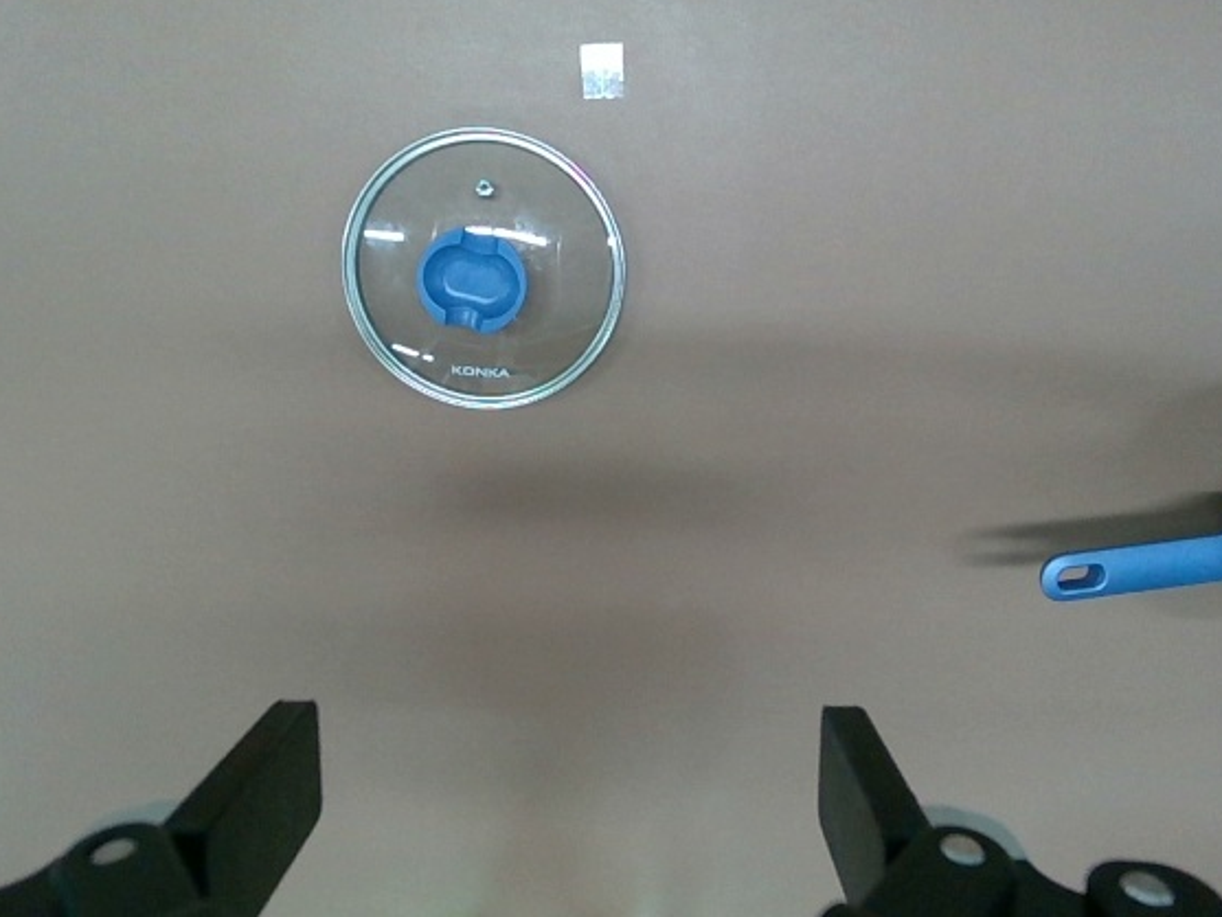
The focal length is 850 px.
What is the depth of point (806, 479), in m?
0.57
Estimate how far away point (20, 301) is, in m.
0.52
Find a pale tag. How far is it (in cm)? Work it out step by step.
Pixel: (606, 73)
Edge pixels: (602, 42), (602, 99)
Size in the image = 99 - 42 = 57 px
Actual size ~ 3.2 cm
Distance = focal length * actual size / size in the image = 850 * 3.2 / 57 = 47.7 cm
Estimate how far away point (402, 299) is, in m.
0.53
